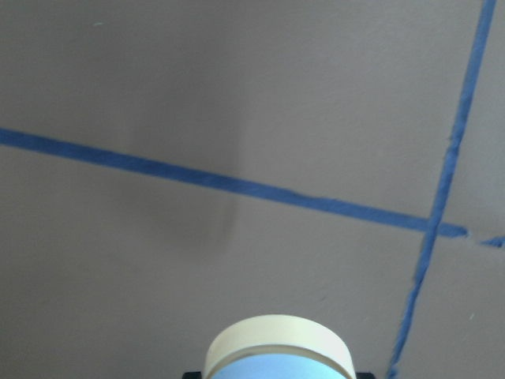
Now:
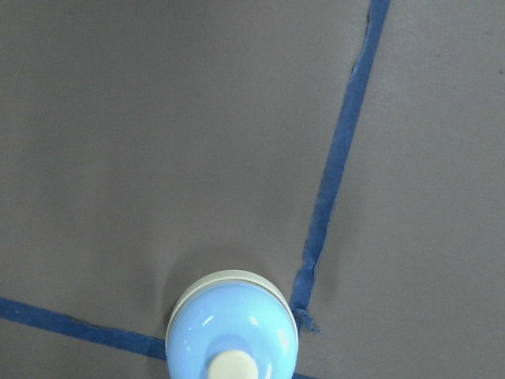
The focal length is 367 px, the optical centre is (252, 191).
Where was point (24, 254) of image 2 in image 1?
[257, 147]
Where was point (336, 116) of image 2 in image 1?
[470, 34]
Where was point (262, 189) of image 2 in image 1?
[421, 91]
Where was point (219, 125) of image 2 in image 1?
[391, 43]
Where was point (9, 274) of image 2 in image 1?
[247, 162]
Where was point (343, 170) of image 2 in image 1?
[475, 74]
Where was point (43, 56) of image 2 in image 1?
out of view
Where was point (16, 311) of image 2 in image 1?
[254, 189]
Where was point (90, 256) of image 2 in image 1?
[304, 146]
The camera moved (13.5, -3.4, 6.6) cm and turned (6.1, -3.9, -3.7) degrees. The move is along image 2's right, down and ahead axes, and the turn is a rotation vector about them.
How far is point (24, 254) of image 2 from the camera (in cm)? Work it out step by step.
Match in image 1: (257, 147)
Lens distortion: small
Corrected for the turn = (257, 147) rotated by (-6.1, 3.9, 3.7) degrees = (283, 187)
Disparity in x = 283 - 24 = 259 px
Pixels from centre = 283 - 252 = 31 px
Depth = (focal length * move right - pixels from centre * move ahead) / disparity = (367 * 13.5 - 31 * 6.6) / 259 = (4954.5 - 204.6) / 259 = 4749.9 / 259 = 18.3 cm
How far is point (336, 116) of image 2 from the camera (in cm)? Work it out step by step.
Match in image 1: (470, 34)
Lens distortion: small
Corrected for the turn = (470, 34) rotated by (-6.1, 3.9, 3.7) degrees = (505, 88)
Disparity in x = 505 - 336 = 169 px
Pixels from centre = 505 - 252 = 253 px
Depth = (focal length * move right - pixels from centre * move ahead) / disparity = (367 * 13.5 - 253 * 6.6) / 169 = (4954.5 - 1669.8) / 169 = 3284.7 / 169 = 19.4 cm
